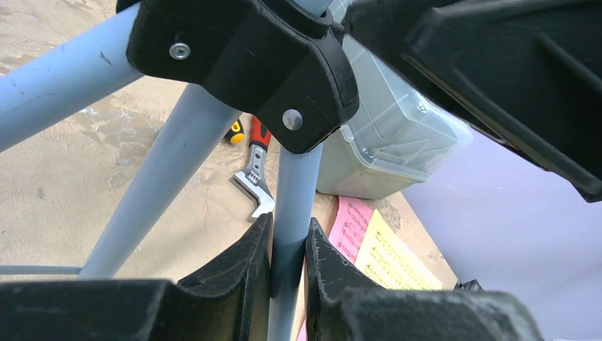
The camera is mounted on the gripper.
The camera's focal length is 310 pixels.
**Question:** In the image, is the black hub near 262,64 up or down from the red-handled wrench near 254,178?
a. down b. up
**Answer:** b

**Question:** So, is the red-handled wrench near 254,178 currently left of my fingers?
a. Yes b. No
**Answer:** a

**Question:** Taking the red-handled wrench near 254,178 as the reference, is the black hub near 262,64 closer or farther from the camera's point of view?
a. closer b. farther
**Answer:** a

